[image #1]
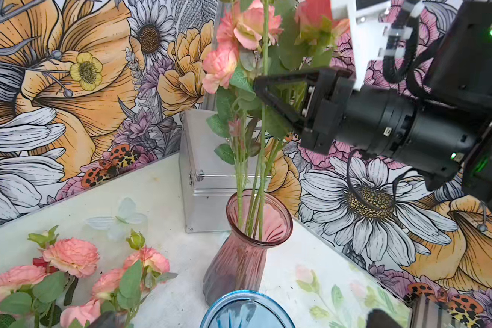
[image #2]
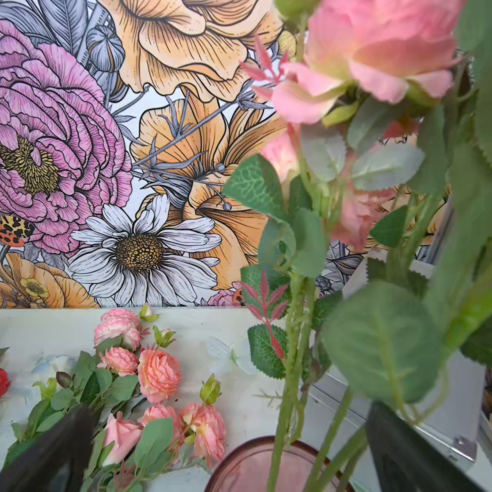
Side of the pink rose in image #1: left.
